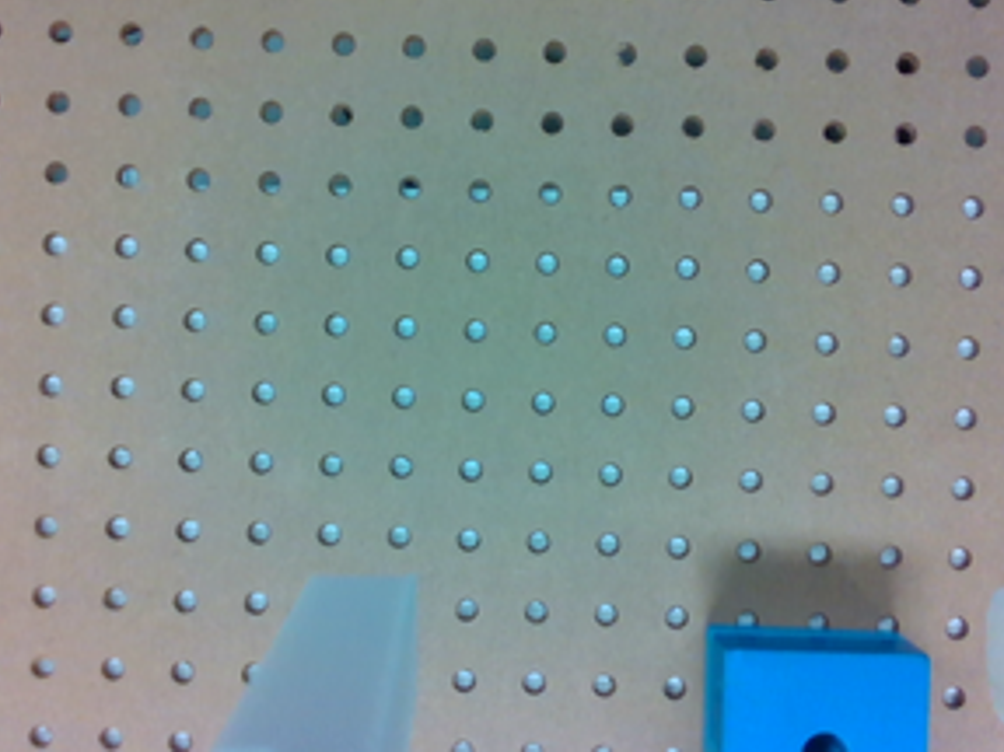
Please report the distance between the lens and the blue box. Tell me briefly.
14.1 inches or so.
